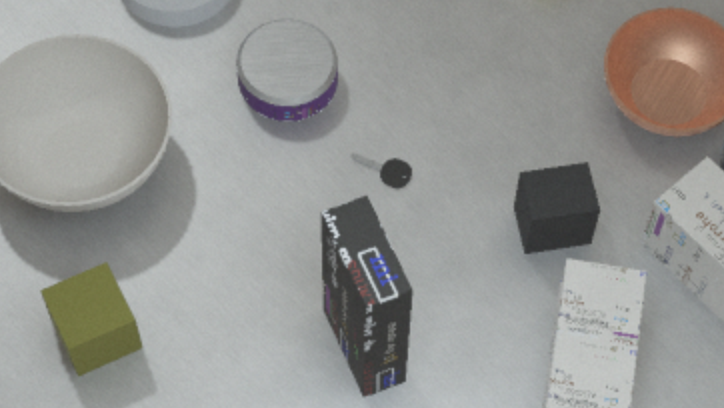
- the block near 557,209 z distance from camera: 5 feet
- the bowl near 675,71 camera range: 5 feet
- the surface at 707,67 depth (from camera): 5 feet
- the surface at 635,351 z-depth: 5 feet
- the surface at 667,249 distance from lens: 5 feet
